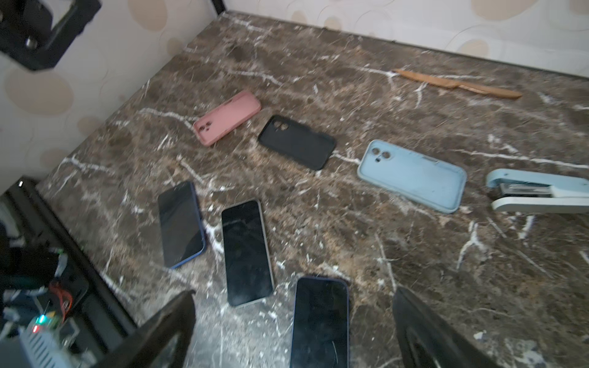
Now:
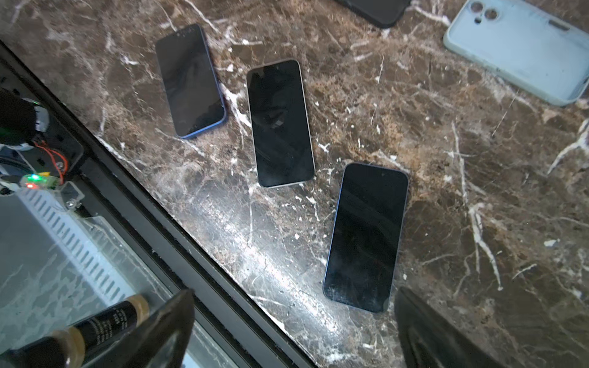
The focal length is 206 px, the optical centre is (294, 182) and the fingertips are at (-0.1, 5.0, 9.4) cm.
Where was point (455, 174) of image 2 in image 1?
[386, 278]
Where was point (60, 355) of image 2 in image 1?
out of view
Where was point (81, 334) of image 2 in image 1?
out of view
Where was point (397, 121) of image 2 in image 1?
[334, 236]
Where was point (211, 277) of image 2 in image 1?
out of view
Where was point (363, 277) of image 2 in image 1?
out of view
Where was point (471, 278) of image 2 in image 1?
out of view
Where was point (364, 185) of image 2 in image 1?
[313, 296]
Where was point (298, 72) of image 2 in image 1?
[257, 208]
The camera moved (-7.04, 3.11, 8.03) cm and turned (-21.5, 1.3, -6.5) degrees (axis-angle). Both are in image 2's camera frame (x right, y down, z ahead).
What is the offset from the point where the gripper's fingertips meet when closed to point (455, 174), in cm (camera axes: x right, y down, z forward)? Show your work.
Same point in image 1: (386, 278)
Lens distortion: small
With the camera's turn undone = (386, 278) rotated by (21.5, -1.3, 6.5) degrees = (366, 202)
Disparity in x = 366 − 455 = -89 px
Pixels from centre = 366 − 294 = 72 px
Depth = (focal length × move right − pixels from centre × move ahead) ÷ disparity = (206 × (-7.04) − 72 × 8.03) ÷ (-89) = (-1450.24 − 578.16) ÷ (-89) = -2028.4 ÷ (-89) = 22.8 cm
Right of the camera = (x − centre x) × depth ÷ focal length = (455 − 294) × 22.8 ÷ 206 = 17.8 cm
Down from the camera = (y − centre y) × depth ÷ focal length = (174 − 182) × 22.8 ÷ 206 = -0.9 cm
Offset = (right, down, depth) − fingertips = (17.8, -0.9, 22.8) − (-0.1, 5.0, 9.4) = (17.9, -5.9, 13.4) cm
Between the fingers? no
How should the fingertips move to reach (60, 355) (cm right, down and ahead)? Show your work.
Same point in image 1: out of view, so can't triangulate
Depth by eye ≈ 16.8 cm
Right of the camera ≈ -19.1 cm
Down from the camera ≈ 13.2 cm
Offset = (right, down, depth) − fingertips = (-19.1, 13.2, 16.8) − (-0.1, 5.0, 9.4) = (-19.0, 8.2, 7.4) cm
Between the fingers? no
